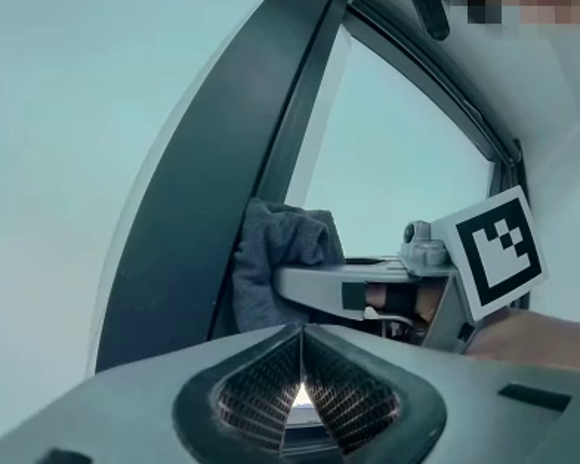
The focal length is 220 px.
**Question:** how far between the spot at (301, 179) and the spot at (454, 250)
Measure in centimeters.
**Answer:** around 32.8 cm

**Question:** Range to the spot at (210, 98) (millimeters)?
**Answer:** around 173 mm

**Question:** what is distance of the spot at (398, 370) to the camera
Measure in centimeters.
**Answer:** around 6.4 cm

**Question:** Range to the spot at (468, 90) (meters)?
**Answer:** around 0.439 m

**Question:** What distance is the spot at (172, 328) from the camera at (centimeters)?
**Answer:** around 15.1 cm

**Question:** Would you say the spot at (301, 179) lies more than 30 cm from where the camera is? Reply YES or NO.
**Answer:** YES

